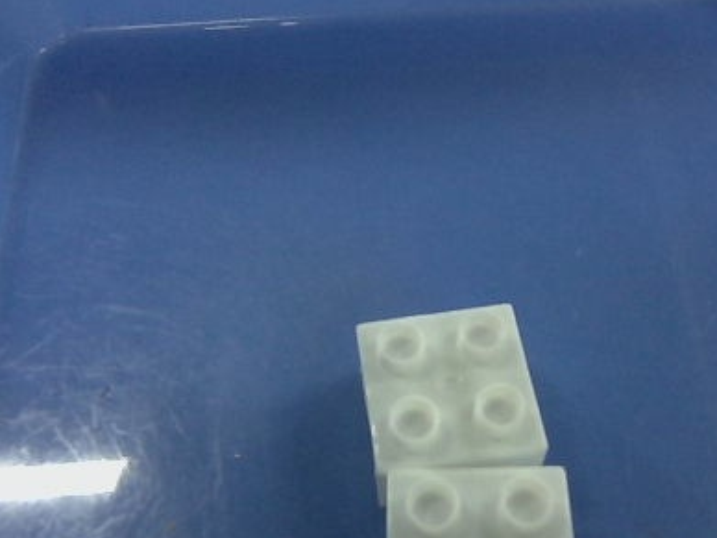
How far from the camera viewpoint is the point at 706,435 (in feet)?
0.577

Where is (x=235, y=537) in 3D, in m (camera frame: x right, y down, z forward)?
(-0.024, 0.053, 0.170)

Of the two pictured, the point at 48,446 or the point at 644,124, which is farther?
the point at 644,124

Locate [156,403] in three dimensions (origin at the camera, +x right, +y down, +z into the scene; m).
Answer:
(-0.043, 0.029, 0.187)

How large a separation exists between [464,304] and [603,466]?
48mm

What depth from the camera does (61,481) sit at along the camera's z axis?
0.584 ft

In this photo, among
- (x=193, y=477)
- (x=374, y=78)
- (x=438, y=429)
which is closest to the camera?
(x=438, y=429)

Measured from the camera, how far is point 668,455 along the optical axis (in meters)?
0.174

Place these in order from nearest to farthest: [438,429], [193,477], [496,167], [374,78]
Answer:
1. [438,429]
2. [193,477]
3. [496,167]
4. [374,78]

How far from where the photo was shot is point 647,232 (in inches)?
8.13

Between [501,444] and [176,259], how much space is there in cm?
9.3

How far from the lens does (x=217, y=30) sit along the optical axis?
0.830 ft

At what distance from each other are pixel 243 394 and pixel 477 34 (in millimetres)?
128

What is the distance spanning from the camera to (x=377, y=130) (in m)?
0.229

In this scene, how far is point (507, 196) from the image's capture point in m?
0.214

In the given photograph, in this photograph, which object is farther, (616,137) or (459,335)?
(616,137)

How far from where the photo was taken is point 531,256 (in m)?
0.204

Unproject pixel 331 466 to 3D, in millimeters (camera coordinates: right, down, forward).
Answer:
(-5, 41, 177)

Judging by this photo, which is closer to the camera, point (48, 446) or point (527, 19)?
point (48, 446)

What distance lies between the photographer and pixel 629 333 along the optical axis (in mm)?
191

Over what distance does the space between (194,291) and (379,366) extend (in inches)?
2.28

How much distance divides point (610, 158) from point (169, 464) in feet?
0.432
